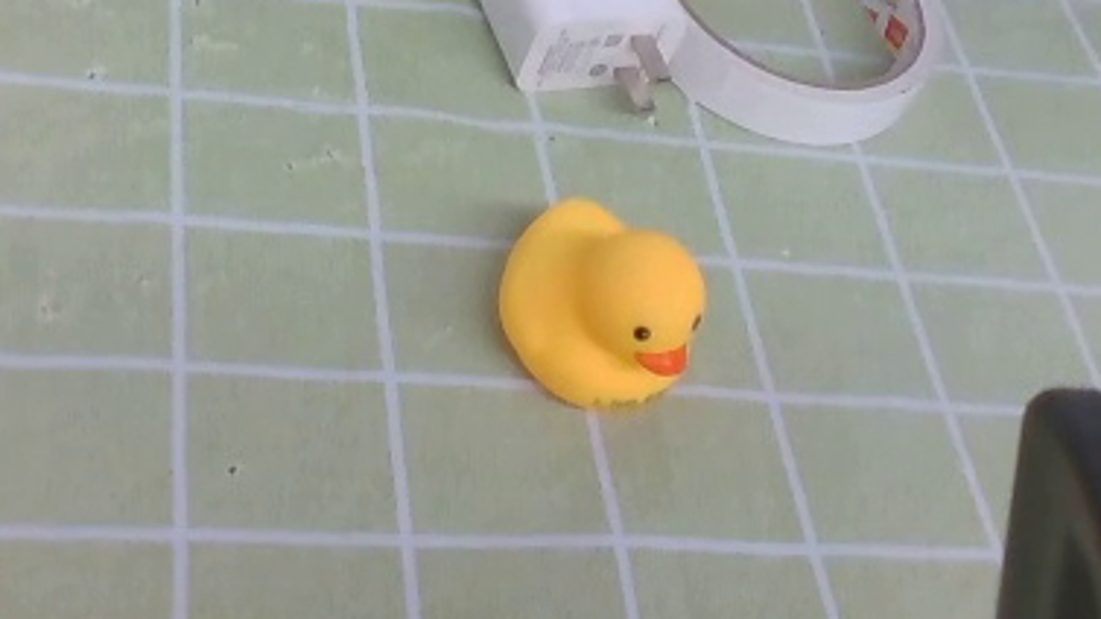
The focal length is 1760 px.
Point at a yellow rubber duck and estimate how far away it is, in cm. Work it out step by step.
Position in the image: (600, 296)
Edges: (559, 394), (633, 232)
Size in pixels = sqrt((633 - 559)^2 + (394 - 232)^2) = 178 px
True size: about 4.1 cm
Depth = focal length * true size / size in pixels = 1760 * 4.1 / 178 = 40.5 cm
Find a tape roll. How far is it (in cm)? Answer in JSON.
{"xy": [775, 106], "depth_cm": 48.3}
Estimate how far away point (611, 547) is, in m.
0.39
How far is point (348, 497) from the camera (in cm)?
37.7
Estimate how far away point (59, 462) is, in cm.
36.4
